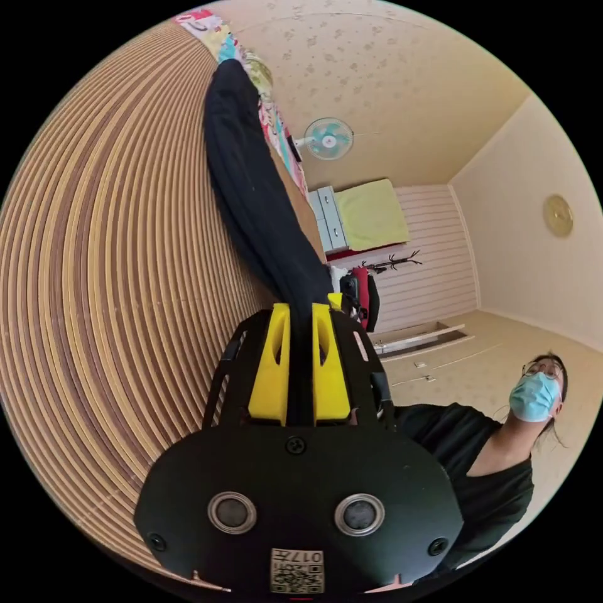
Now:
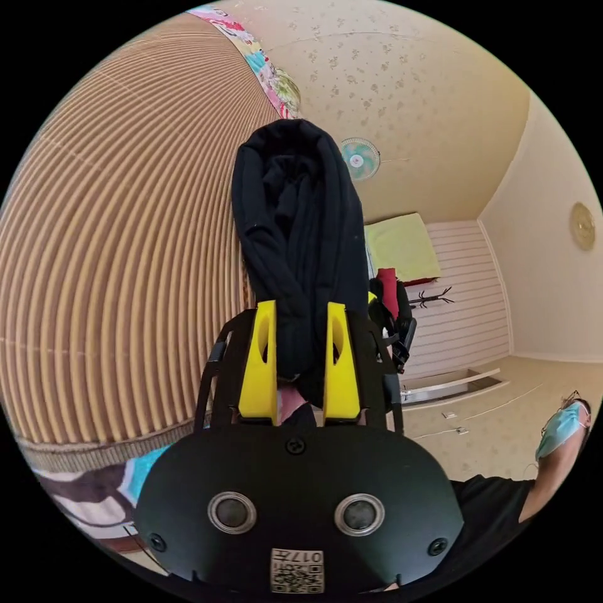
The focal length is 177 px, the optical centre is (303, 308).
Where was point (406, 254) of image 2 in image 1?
[375, 219]
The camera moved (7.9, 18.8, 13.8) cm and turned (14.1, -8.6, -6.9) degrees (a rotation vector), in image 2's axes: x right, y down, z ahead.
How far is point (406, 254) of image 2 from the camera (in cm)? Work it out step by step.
In image 1: (375, 219)
Lens distortion: too large to triangulate
Depth ~ 213.3 cm
